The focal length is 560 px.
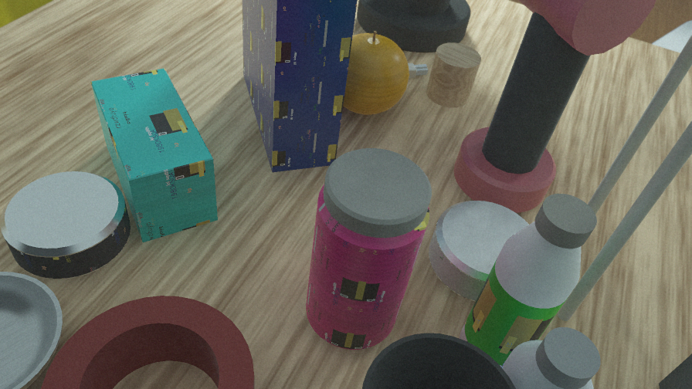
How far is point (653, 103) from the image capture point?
0.396 metres

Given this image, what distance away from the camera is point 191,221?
0.456 meters

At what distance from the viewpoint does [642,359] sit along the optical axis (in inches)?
16.70

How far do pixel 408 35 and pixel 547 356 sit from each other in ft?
1.533

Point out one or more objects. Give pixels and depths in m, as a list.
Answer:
- jar (365, 245): 0.315 m
- can (66, 224): 0.406 m
- bottle (530, 278): 0.327 m
- cylinder (452, 75): 0.591 m

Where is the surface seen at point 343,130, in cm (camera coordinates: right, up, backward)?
(-0.3, 6.4, -57.1)

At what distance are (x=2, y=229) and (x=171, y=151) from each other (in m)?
0.129

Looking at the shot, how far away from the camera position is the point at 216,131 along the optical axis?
548 millimetres

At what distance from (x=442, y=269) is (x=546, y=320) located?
105 mm

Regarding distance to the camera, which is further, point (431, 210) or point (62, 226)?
point (431, 210)

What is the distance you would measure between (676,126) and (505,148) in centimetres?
28.8

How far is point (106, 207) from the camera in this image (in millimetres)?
422

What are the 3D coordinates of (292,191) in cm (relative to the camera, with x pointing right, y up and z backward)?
(-4.8, 0.3, -50.4)

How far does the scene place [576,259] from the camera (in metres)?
0.323

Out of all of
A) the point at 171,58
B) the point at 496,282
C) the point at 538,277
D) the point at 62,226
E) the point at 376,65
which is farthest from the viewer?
the point at 171,58

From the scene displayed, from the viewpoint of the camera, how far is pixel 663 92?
387 mm

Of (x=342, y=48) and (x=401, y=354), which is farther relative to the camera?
(x=342, y=48)

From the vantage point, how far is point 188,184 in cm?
42.7
